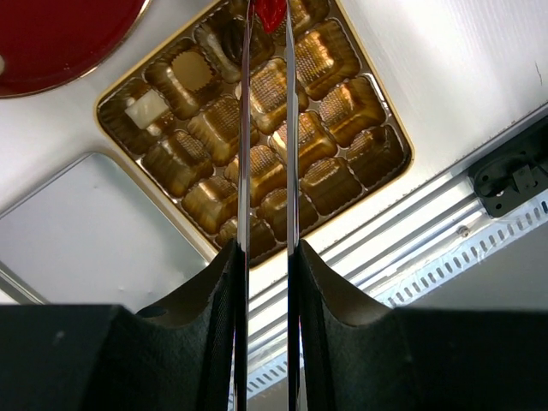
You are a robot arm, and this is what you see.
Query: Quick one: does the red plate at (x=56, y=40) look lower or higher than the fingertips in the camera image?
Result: Higher.
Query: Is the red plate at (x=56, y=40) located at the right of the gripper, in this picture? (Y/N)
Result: N.
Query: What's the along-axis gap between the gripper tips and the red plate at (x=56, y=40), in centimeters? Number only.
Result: 17.8
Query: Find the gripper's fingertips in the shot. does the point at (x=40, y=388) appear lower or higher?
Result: Lower.
